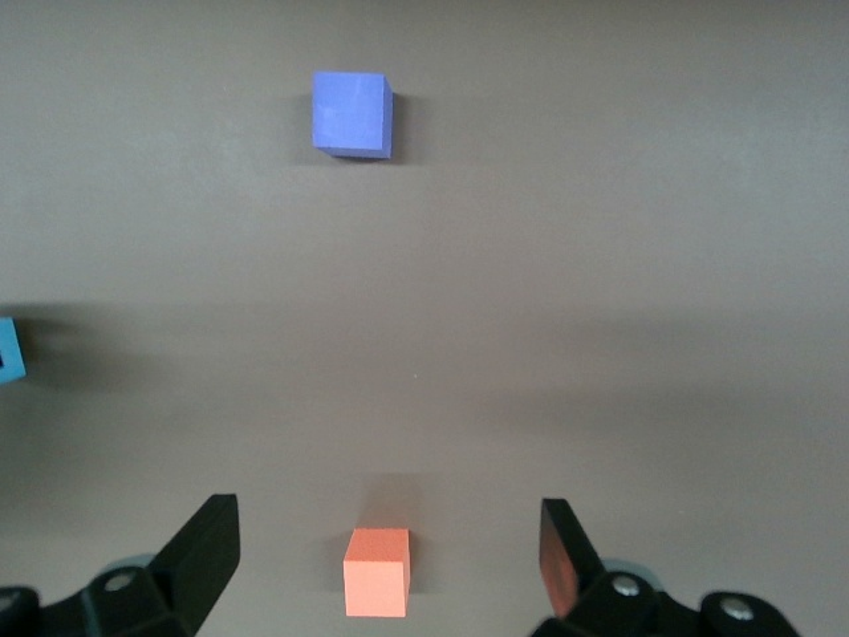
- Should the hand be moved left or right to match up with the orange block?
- Left
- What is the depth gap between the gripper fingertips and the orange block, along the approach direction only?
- 324 millimetres
